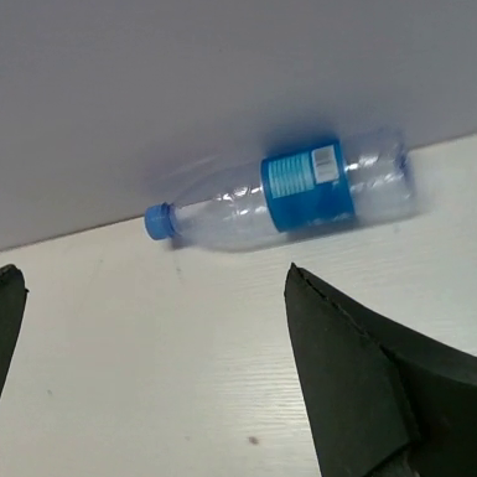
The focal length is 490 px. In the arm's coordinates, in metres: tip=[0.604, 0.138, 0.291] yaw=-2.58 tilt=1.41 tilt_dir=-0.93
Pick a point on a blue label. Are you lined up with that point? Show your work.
Blue label: at (305, 183)
Going straight down, the gripper lands at: (333, 402)
Gap right in the picture ≈ 0.015 m, after correcting for the viewing angle (in raw pixels, the point is left of the landing spot)
Gap up in the picture ≈ 0.146 m
Picture right, in the arm's axes = (cos(yaw), sin(yaw)) = (cos(-2.58), sin(-2.58)) = (-0.846, -0.533)
Picture up, in the arm's axes = (-sin(yaw), cos(yaw)) = (0.533, -0.846)
Move = gap right × picture right + gap up × picture up = 0.015 × (-0.846, -0.533) + 0.146 × (0.533, -0.846) = (0.065, -0.132) m
Target = tip + move = (0.604, 0.138) + (0.065, -0.132) = (0.669, 0.006) m
Distance to move = √(0.065² + (-0.132)²) = 0.147 m
Lined up (within 0.02 m)? 0.147 ≥ 0.02, so no
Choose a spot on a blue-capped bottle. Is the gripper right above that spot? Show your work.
Blue-capped bottle: at (354, 180)
Going straight down, the gripper lands at: (333, 402)
Gap right in the picture ≈ 0.050 m
Gap up in the picture ≈ 0.143 m
Picture right, in the arm's axes = (cos(yaw), sin(yaw)) = (cos(-2.58), sin(-2.58)) = (-0.846, -0.533)
Picture up, in the arm's axes = (-sin(yaw), cos(yaw)) = (0.533, -0.846)
Move = gap right × picture right + gap up × picture up = 0.050 × (-0.846, -0.533) + 0.143 × (0.533, -0.846) = (0.034, -0.148) m
Target = tip + move = (0.604, 0.138) + (0.034, -0.148) = (0.638, -0.010) m
Distance to move = √(0.034² + (-0.148)²) = 0.152 m
Lined up (within 0.02 m)? 0.152 ≥ 0.02, so no
